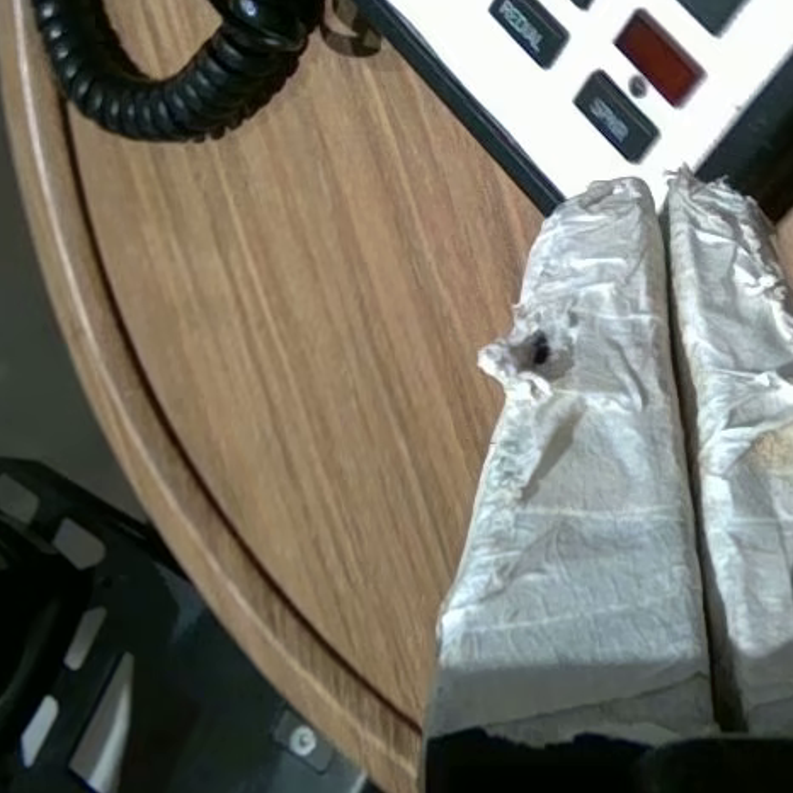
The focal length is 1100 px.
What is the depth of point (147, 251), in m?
0.299
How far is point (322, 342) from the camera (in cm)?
26.9
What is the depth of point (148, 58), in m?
0.283
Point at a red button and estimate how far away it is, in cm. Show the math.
Position in the image: (661, 60)
Opposite edges: (626, 25), (689, 91)
Span in pixels = √((689 − 626)² + (91 − 25)²) = 91 px
True span ≈ 1.4 cm
Depth = focal length × true span / span in pixels = 1100 × 1.4 / 91 = 16.9 cm
